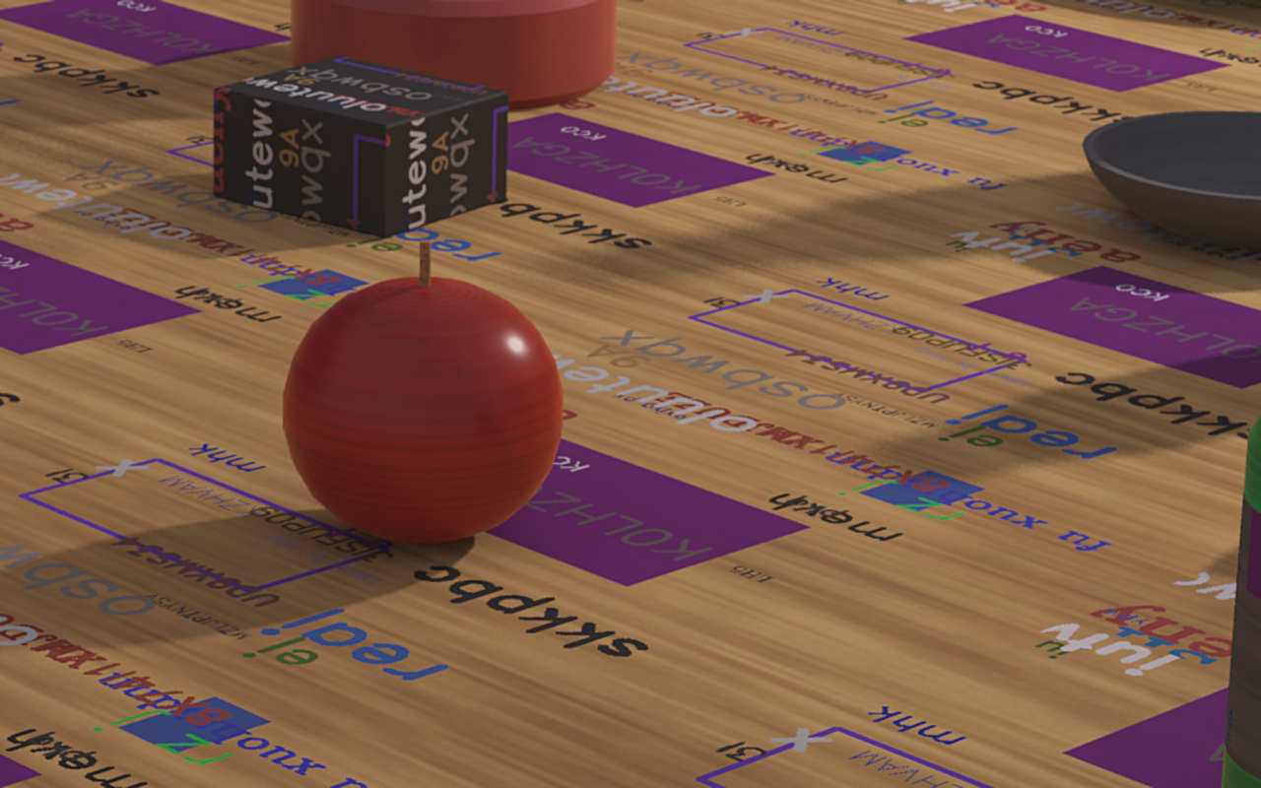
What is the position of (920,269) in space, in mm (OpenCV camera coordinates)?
(79, -34, 1181)

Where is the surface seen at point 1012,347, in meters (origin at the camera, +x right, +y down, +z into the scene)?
(0.099, -0.012, 1.115)

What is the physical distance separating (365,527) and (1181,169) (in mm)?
388

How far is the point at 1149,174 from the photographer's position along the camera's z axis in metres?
1.25

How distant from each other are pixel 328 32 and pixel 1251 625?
1.940ft

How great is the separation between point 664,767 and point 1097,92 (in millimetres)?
577

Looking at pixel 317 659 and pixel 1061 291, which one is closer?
pixel 317 659

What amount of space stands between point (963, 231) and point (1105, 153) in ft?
0.17

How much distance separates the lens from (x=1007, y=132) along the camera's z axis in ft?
4.35

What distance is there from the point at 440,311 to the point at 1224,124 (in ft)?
1.30

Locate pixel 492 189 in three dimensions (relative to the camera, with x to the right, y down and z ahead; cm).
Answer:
(-3.9, -5.8, 123.0)

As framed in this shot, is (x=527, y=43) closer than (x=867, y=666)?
No

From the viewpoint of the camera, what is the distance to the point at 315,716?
0.86m

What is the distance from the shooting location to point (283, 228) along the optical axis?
1203mm

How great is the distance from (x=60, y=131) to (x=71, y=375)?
0.24m

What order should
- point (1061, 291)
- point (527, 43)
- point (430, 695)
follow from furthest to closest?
point (527, 43) > point (1061, 291) > point (430, 695)

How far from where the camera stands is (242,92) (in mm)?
1217

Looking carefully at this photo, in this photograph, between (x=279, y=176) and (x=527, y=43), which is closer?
(x=279, y=176)

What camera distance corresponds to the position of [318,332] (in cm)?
94.9

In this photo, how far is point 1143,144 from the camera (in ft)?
4.12

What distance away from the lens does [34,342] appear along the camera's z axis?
3.598ft

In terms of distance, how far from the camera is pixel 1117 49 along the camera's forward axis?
4.708ft

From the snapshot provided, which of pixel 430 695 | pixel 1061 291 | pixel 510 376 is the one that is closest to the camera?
pixel 430 695
